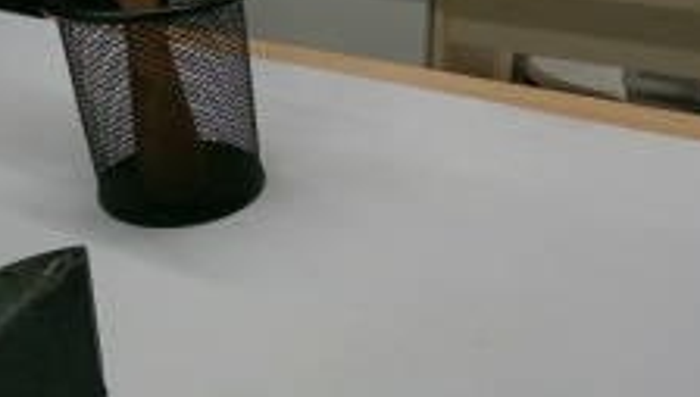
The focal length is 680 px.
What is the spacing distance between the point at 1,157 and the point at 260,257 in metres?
0.19

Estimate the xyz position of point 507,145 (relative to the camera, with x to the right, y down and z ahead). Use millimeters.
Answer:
(90, -30, 390)

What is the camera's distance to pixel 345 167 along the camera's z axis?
36.8 centimetres

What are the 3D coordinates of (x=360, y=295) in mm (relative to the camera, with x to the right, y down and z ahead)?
(4, 39, 269)

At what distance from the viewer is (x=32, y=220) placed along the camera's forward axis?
1.061ft

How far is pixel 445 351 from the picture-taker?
0.783 ft

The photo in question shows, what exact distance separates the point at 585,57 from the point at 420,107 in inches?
44.76

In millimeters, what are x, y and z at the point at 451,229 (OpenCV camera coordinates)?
(47, 15, 312)

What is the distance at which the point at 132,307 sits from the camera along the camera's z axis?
10.39 inches

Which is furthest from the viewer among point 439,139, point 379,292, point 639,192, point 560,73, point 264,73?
point 560,73

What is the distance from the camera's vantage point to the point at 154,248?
30.1 centimetres

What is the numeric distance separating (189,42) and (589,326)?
0.19 metres

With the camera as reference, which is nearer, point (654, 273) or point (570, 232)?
point (654, 273)

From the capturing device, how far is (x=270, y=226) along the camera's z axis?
0.32 m

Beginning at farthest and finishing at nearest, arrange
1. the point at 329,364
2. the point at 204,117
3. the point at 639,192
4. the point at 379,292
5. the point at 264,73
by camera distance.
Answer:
the point at 264,73 → the point at 639,192 → the point at 204,117 → the point at 379,292 → the point at 329,364

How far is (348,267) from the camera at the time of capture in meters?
0.29

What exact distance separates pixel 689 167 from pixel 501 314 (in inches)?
6.81

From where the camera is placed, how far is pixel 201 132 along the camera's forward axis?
0.30m

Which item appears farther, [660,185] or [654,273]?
[660,185]

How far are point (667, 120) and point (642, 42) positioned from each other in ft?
3.34

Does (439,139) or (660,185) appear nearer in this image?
(660,185)

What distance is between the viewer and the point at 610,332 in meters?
0.25

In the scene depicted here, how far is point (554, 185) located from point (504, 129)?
0.07 meters
